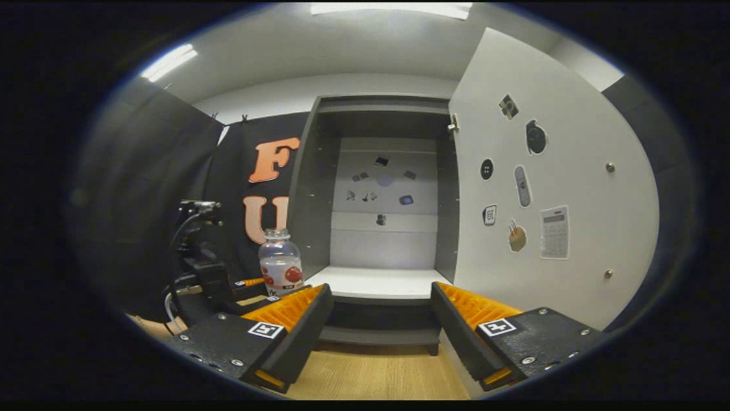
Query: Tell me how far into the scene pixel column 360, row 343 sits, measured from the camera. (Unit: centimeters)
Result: Roughly 48.5 centimeters.
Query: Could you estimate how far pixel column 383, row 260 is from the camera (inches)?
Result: Its depth is about 31.7 inches.
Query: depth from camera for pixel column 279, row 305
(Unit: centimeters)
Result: The depth is 10.0 centimeters.
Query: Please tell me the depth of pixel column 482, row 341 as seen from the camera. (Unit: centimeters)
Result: Maybe 5.7 centimeters.
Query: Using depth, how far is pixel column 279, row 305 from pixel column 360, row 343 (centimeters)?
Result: approx 55.1 centimeters
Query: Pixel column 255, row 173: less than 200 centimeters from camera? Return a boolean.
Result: true
